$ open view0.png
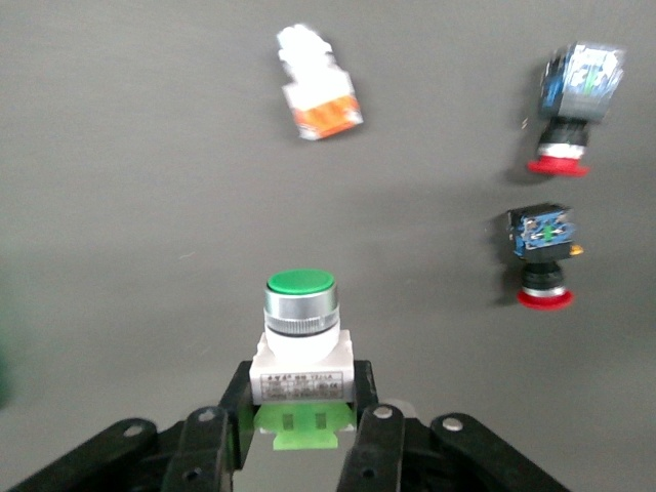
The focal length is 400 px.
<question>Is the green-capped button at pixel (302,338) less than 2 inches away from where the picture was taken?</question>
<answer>No</answer>
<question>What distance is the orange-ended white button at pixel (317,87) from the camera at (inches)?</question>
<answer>~9.8 inches</answer>
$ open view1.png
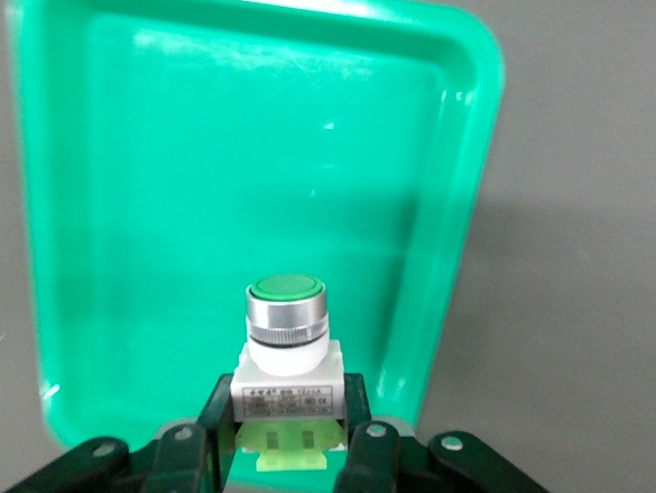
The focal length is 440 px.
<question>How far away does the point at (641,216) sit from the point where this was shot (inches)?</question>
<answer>~11.0 inches</answer>
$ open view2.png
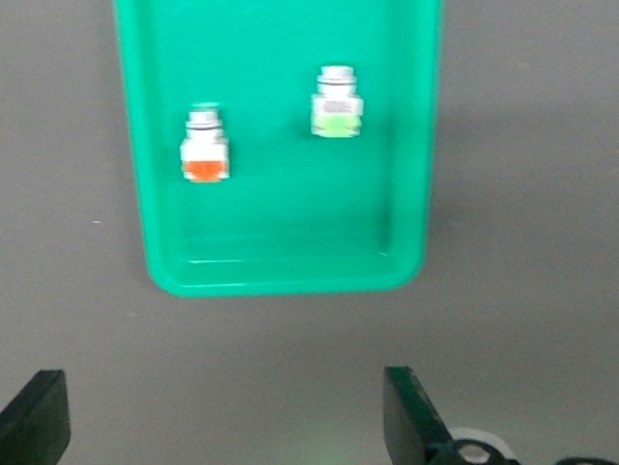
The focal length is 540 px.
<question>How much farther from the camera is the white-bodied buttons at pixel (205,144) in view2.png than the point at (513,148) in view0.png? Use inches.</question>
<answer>7.1 inches</answer>
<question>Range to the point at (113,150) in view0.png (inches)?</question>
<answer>~11.2 inches</answer>
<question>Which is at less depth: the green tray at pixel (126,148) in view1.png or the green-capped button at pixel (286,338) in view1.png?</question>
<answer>The green-capped button</answer>
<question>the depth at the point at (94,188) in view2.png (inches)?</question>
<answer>~19.8 inches</answer>
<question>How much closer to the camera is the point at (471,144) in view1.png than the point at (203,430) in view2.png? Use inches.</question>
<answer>15.5 inches</answer>
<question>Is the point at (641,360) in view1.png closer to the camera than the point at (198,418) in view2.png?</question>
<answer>Yes</answer>
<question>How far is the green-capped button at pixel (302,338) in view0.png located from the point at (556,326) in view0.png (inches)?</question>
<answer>~11.4 inches</answer>
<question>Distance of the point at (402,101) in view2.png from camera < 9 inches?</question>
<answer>No</answer>
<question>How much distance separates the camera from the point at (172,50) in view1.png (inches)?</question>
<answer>~10.1 inches</answer>
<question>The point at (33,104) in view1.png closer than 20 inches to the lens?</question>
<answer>Yes</answer>
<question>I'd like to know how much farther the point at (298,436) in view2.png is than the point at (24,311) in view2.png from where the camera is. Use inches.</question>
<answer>~3.8 inches</answer>
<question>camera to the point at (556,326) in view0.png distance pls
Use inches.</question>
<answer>~13.4 inches</answer>
